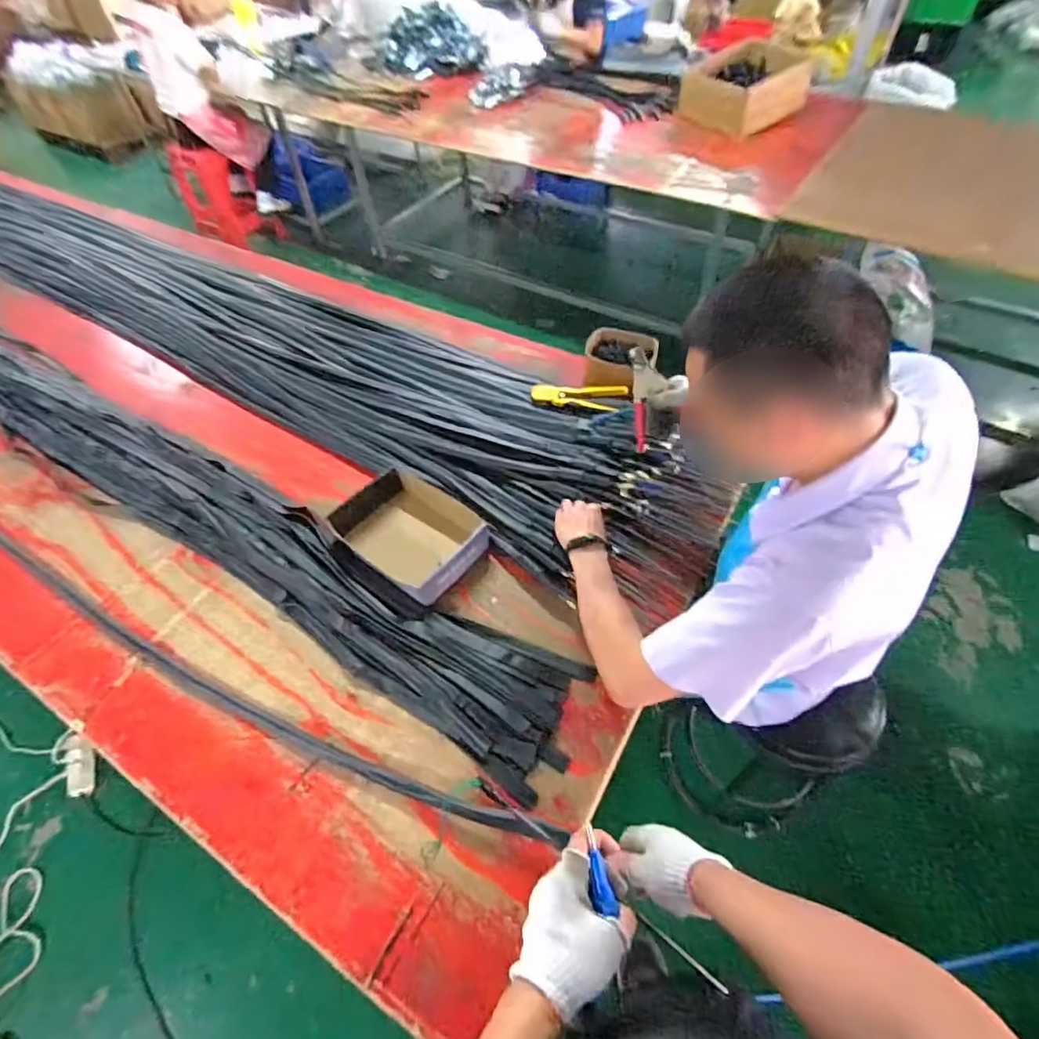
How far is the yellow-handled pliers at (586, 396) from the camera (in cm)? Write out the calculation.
Opposite edges: (530, 397), (630, 398)
Real size across the line of sight ≈ 21.7 cm
Size in pixels = √((630 − 530)² + (398 − 397)²) = 100 px
Focal length ≈ 540 px
Depth = focal length × real size ÷ size in pixels = 540 × 21.7 ÷ 100 = 117.2 cm
